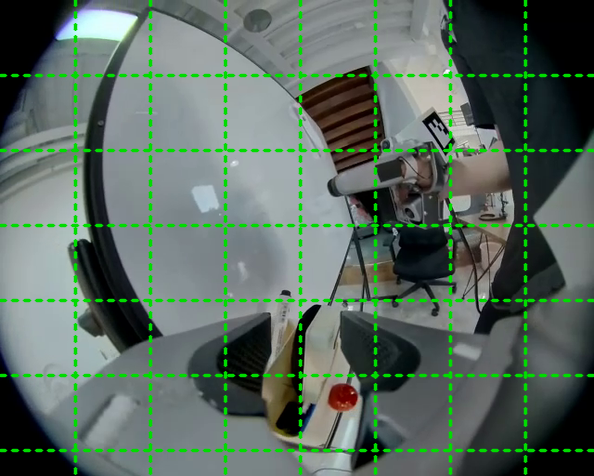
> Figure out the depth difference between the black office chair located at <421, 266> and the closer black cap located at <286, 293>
Approx. 0.708 m
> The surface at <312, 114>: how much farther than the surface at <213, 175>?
Approx. 1.545 m
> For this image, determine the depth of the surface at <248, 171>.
Approx. 0.220 m
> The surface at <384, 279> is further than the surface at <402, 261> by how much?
Approx. 0.425 m
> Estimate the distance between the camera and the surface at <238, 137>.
Approx. 0.208 m
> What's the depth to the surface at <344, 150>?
Approx. 2.402 m
